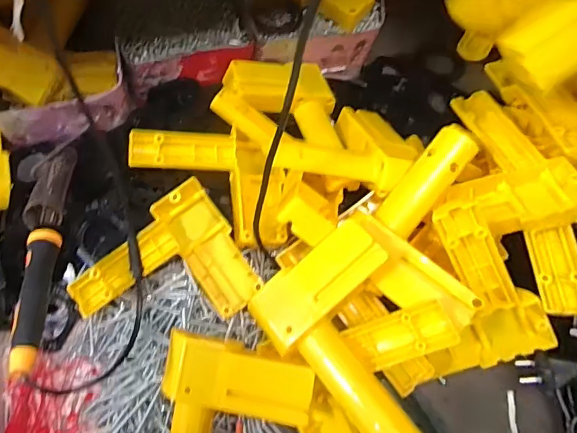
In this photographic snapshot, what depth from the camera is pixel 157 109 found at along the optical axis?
1.446 ft

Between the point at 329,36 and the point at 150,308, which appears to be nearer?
the point at 150,308

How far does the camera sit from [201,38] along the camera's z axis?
46.9 centimetres

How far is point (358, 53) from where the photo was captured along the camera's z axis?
50.5 cm

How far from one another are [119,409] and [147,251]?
13.0cm

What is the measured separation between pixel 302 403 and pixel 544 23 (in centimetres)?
32.0

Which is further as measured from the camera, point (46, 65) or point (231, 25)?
point (231, 25)

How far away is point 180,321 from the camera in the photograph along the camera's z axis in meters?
0.404

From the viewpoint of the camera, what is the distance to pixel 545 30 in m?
0.342

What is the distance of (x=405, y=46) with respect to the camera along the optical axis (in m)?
0.601

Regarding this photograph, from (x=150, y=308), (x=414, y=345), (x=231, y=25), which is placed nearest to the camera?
(x=414, y=345)

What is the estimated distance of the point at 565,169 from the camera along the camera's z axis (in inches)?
16.43

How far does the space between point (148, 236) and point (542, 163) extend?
1.120 ft

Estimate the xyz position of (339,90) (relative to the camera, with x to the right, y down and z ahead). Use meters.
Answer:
(0.054, -0.145, 0.532)

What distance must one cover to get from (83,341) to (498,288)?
0.349 meters

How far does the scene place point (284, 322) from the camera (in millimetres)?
368

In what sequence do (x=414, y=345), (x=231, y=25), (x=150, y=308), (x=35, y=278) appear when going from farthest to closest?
(x=231, y=25), (x=150, y=308), (x=414, y=345), (x=35, y=278)

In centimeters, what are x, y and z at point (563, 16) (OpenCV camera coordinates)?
(18.4, -13.8, 33.9)

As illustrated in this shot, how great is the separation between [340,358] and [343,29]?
1.024ft

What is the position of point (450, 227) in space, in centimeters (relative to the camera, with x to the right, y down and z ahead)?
(12.0, 0.6, 38.3)

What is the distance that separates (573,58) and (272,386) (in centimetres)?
32.6

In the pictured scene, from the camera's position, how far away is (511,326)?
444 mm
